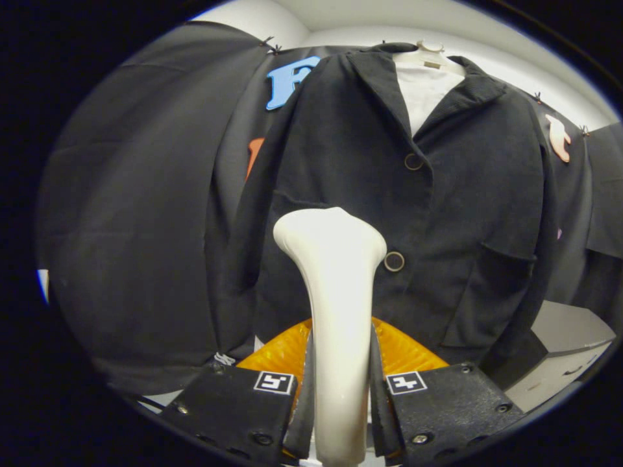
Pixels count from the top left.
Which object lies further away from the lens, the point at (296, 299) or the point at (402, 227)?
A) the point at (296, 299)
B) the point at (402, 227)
A
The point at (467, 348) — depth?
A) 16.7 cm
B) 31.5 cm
A
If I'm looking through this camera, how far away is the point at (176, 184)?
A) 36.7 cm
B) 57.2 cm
B
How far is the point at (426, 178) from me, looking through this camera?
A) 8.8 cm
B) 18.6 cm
B
